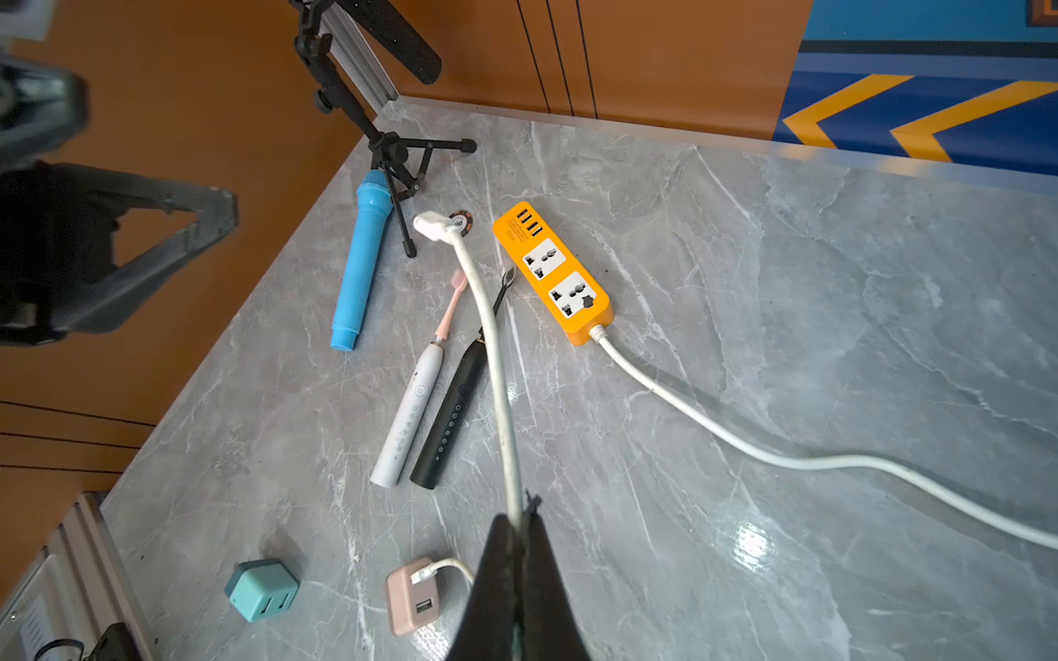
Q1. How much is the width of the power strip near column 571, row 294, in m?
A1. 0.049 m.

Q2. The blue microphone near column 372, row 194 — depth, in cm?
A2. 48.4 cm.

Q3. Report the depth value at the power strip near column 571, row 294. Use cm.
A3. 34.4 cm.

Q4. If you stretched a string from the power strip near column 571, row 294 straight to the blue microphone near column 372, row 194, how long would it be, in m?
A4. 0.307 m.

